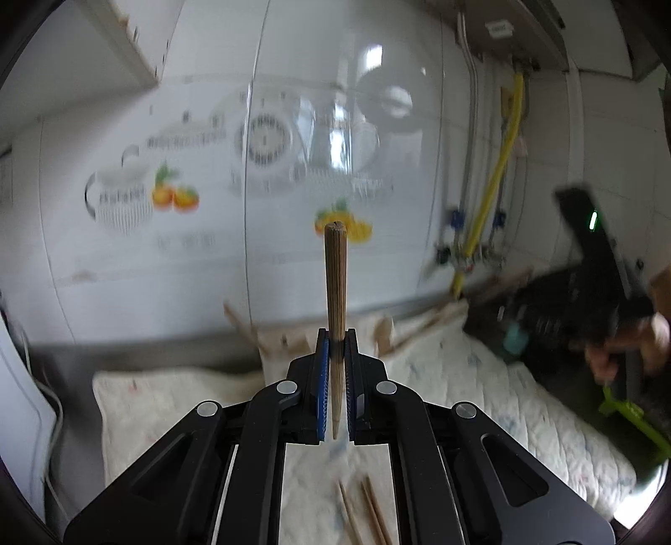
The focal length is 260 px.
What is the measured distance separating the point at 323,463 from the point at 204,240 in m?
0.34

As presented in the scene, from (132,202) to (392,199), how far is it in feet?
1.27

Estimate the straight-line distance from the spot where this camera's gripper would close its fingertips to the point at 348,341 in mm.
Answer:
20

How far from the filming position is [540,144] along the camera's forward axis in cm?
44.5

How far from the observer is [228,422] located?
0.06m

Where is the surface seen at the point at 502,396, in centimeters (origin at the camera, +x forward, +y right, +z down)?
(38.0, 31.6, 24.1)

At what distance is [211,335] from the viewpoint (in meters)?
0.35

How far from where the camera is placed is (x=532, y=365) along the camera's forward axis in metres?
0.47

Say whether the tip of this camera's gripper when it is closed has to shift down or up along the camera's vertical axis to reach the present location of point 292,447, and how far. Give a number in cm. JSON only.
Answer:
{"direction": "down", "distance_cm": 21.2}

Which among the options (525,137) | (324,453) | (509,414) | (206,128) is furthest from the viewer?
(525,137)

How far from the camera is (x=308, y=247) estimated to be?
375 mm

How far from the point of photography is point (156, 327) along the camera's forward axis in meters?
0.31

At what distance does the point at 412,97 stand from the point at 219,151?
1.047 ft

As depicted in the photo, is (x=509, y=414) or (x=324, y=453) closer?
(x=324, y=453)

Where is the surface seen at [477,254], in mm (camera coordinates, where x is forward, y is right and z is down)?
(540, 322, -39)

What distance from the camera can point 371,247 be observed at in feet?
1.40

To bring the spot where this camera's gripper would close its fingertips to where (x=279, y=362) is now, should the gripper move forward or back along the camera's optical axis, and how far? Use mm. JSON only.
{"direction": "forward", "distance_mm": 154}

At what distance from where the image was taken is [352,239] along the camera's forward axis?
40.2cm

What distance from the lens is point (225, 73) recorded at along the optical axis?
23.0 centimetres

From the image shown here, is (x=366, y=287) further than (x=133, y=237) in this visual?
Yes

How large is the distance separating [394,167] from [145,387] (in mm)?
529

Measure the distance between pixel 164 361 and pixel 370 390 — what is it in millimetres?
368

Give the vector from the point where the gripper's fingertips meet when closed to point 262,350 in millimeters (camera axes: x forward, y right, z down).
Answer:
(148, -87, 57)

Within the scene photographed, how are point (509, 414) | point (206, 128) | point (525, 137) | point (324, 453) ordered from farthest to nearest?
point (525, 137) > point (509, 414) > point (324, 453) > point (206, 128)

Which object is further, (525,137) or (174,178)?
(525,137)

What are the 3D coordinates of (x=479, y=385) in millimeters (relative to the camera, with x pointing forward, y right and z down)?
(415, 277, 225)

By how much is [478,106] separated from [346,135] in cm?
34.5
